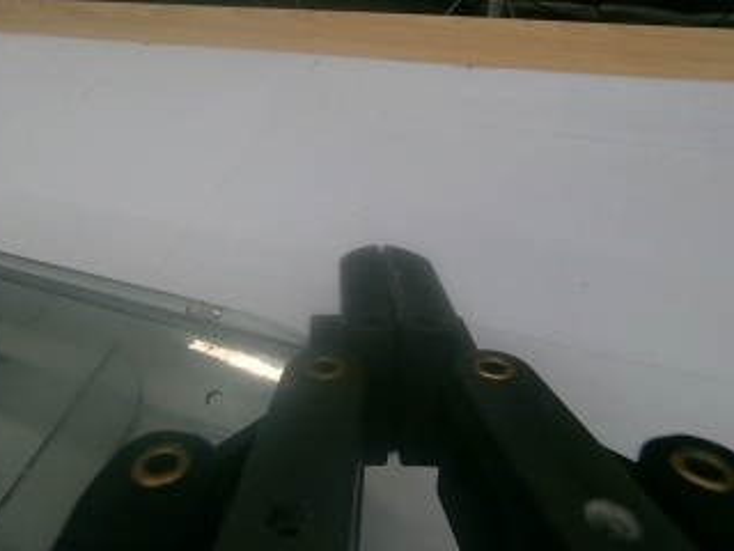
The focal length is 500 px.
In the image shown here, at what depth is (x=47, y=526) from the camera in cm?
12.4

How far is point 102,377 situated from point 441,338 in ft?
0.398

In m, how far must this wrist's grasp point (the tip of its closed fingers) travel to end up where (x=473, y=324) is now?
0.053

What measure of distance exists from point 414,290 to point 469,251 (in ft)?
0.292

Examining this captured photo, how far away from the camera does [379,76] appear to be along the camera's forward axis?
0.254 m

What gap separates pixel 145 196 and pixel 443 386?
178mm

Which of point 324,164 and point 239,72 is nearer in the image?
point 324,164

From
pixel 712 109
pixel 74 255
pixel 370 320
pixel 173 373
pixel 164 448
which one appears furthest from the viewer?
pixel 712 109

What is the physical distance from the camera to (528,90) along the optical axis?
0.238 metres

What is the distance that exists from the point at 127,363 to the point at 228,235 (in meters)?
0.060

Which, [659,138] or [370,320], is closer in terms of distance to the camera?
[370,320]

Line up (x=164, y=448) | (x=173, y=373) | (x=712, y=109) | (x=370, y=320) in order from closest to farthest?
(x=164, y=448) → (x=370, y=320) → (x=173, y=373) → (x=712, y=109)

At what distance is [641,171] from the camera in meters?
0.195

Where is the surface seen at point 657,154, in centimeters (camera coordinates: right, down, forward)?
(11.4, -4.7, 20.1)

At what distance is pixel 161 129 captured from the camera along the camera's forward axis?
24.0 centimetres

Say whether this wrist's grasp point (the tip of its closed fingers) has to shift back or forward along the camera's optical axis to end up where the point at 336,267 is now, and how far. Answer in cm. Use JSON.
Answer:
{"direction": "forward", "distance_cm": 6.2}

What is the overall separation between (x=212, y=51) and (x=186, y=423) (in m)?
0.238

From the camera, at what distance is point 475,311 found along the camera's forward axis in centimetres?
15.9

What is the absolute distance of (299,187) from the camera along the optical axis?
8.02 inches

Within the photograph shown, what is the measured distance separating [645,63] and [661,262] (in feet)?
0.476

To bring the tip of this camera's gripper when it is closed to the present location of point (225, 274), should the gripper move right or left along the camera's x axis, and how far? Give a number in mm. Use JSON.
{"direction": "left", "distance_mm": 53}

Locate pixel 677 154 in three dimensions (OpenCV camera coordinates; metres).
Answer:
(0.121, -0.047, 0.200)

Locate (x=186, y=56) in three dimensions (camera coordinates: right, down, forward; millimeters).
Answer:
(-107, -130, 288)

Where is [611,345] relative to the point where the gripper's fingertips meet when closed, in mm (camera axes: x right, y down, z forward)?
(68, 14, 35)

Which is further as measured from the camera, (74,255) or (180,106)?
(180,106)

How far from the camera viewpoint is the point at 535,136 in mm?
214

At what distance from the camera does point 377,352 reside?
0.262 feet
